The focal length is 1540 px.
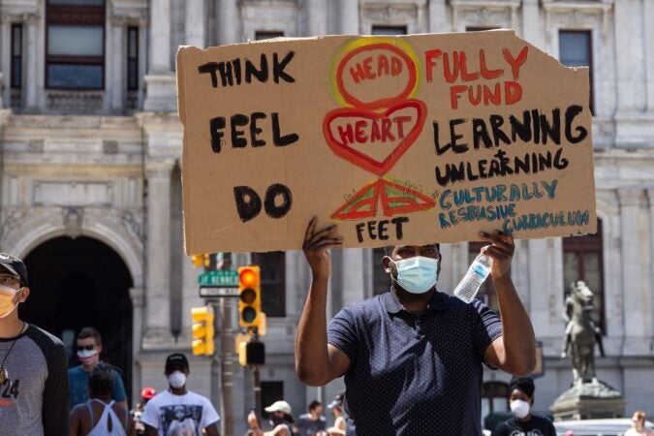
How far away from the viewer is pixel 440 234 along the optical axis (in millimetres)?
6934

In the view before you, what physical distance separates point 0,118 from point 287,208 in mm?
33453

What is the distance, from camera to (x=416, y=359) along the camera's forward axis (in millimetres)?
6723

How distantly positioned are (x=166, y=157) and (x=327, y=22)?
5.64 m

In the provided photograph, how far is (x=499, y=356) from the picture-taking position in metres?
6.77

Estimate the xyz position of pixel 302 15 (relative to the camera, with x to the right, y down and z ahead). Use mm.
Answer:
(-651, -5458, 41375)

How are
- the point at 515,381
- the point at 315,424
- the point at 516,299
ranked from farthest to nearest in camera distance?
the point at 315,424
the point at 515,381
the point at 516,299

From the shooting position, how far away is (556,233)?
6996 millimetres

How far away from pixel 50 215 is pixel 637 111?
1610 cm

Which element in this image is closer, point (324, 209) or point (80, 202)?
point (324, 209)

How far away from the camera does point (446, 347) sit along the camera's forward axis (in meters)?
6.79

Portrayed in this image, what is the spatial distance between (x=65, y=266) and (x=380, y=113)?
3848cm

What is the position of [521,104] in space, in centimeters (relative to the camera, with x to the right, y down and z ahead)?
(90, -53, 711)

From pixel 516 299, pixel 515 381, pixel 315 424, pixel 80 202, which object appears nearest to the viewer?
pixel 516 299

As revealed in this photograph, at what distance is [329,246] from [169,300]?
109 feet

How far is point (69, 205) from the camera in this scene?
40281 mm

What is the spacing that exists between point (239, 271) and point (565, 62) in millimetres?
21113

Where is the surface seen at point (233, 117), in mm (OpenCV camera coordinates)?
(-433, -462, 7090)

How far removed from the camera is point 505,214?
6.95m

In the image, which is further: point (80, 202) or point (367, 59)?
point (80, 202)

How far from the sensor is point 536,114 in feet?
23.3

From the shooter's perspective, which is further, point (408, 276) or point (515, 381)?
point (515, 381)

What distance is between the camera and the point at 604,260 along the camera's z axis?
42000mm
